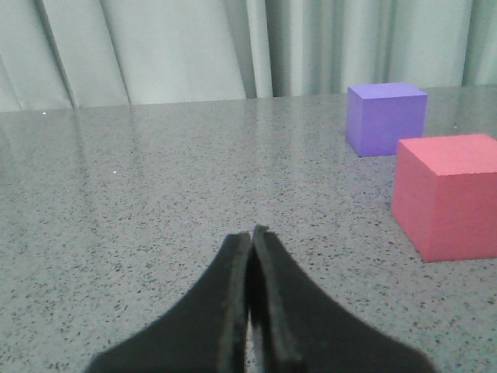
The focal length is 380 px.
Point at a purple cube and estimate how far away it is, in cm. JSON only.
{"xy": [385, 113], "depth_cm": 36.4}
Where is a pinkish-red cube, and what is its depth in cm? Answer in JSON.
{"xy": [444, 201], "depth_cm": 21.6}
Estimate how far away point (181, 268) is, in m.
0.242
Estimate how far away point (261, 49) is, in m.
0.606
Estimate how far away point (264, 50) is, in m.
0.609
